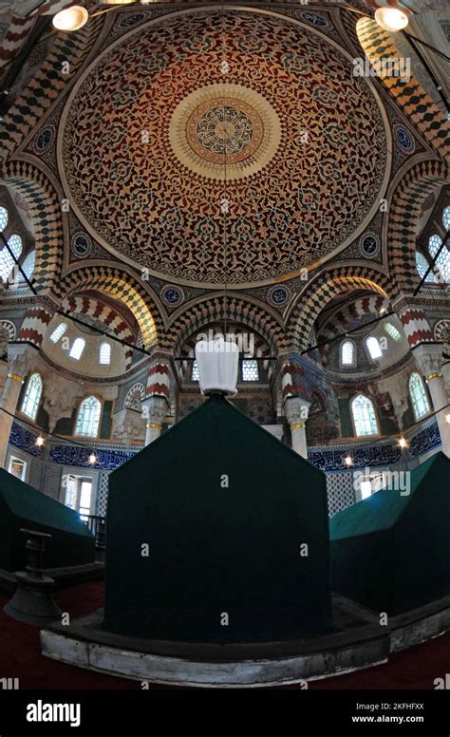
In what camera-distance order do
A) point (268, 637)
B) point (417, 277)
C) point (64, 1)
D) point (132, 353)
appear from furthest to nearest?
point (132, 353)
point (417, 277)
point (64, 1)
point (268, 637)

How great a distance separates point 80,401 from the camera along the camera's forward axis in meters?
13.0

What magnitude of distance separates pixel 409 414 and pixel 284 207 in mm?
5840

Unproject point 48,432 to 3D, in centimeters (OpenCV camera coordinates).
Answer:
(-409, 149, 1130)

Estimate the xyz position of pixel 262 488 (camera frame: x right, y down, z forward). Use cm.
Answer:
(21, 66, 269)

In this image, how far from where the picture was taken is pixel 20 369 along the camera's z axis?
369 inches

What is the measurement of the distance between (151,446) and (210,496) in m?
0.44

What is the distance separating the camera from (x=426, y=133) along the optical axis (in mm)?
8133

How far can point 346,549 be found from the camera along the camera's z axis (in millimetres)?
3775

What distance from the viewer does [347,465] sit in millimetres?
11836

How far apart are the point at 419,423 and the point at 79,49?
10.0 m

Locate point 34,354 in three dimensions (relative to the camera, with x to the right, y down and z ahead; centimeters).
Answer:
(-377, -27, 965)

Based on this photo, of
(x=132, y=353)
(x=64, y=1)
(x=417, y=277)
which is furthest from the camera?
(x=132, y=353)

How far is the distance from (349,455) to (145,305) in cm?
614

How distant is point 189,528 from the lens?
2.59 metres

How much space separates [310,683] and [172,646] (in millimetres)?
663

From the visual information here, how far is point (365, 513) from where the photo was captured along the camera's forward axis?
12.6 feet

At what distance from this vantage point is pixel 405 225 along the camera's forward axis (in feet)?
34.4

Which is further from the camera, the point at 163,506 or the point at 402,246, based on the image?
the point at 402,246

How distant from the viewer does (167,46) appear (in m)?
9.52

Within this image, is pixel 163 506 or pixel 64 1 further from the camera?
pixel 64 1

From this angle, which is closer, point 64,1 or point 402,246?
point 64,1

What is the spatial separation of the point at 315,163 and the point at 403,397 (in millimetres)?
5988
